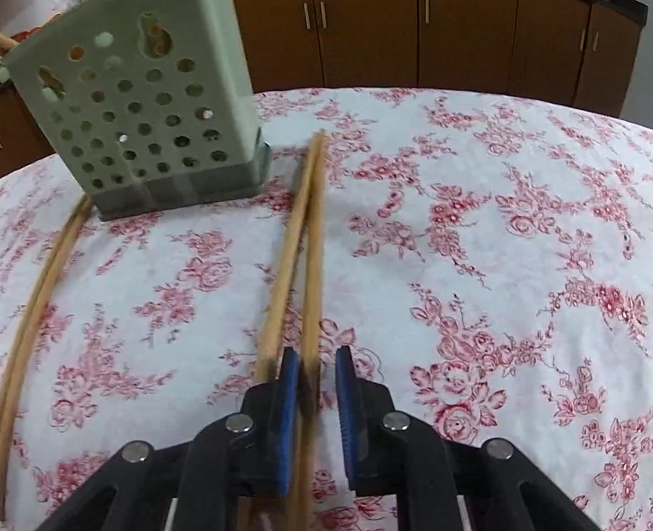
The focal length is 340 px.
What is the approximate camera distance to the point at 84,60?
0.112m

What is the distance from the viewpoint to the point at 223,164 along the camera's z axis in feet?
0.598

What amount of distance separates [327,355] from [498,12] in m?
1.442

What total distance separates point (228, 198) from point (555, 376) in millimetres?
200

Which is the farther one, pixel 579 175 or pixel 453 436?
pixel 579 175

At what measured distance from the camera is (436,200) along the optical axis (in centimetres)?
18.5

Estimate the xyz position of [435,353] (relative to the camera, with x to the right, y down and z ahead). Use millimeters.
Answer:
(44, 35, 130)

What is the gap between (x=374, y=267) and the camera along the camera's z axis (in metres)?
0.159

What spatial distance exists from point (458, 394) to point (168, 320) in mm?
133

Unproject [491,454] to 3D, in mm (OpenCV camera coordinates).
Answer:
(38, 43, 63)

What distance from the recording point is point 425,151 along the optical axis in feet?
0.710

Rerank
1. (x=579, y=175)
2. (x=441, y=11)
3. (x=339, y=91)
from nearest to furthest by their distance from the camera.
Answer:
(x=579, y=175)
(x=339, y=91)
(x=441, y=11)

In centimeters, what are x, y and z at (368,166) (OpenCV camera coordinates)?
(2.7, -6.3, 20.9)

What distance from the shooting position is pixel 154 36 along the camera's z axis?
0.371 ft

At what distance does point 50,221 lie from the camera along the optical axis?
0.712ft

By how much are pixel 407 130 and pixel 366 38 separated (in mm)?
1125

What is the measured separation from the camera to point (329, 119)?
0.251 metres

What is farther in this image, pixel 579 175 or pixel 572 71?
pixel 572 71

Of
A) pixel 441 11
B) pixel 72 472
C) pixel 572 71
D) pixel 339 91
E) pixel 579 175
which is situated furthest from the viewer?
pixel 572 71

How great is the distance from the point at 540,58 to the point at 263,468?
5.340ft

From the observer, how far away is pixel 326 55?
112.4 cm

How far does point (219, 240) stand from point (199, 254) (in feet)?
0.045

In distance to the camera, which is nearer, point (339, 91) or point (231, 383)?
point (231, 383)
